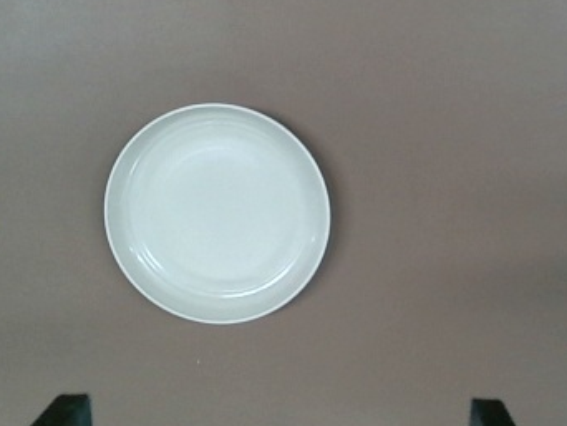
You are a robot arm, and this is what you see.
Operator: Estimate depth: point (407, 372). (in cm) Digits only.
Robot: 61.6
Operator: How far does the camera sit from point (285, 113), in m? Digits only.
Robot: 0.568
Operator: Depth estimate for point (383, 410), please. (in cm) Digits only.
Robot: 62.8
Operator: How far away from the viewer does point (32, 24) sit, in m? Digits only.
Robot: 0.568
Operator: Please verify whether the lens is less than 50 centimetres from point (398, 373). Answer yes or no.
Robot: No
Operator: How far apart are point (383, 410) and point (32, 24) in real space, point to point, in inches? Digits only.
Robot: 19.0
